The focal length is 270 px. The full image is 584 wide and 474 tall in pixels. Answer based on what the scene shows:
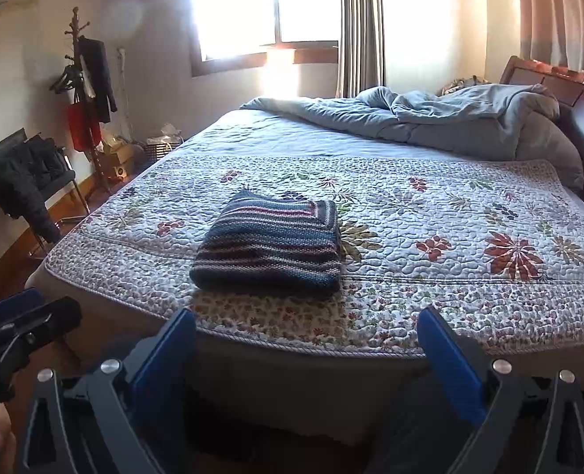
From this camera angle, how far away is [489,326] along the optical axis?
0.34 m

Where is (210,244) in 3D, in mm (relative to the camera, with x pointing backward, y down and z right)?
(-492, 14, -152)

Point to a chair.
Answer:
[61,182]

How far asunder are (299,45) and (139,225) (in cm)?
211.9

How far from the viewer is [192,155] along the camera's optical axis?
44.34 inches

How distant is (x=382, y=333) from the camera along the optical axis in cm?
38.0

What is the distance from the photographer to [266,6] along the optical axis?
5.849ft

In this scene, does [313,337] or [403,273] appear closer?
[313,337]

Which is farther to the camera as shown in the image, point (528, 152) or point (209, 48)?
point (209, 48)

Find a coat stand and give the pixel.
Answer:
(81, 93)

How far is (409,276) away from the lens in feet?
1.52

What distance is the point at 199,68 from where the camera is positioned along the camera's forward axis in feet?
6.93

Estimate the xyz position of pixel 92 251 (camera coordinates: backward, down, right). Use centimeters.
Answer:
(-56.6, 3.8, -52.2)

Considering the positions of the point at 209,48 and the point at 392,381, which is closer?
the point at 392,381

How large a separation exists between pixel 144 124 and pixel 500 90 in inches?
123.37

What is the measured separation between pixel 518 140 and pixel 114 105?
2.68m

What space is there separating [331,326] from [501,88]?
4.726ft

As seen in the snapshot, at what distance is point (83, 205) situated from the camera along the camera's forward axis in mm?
1678

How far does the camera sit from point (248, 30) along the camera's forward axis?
1931 mm
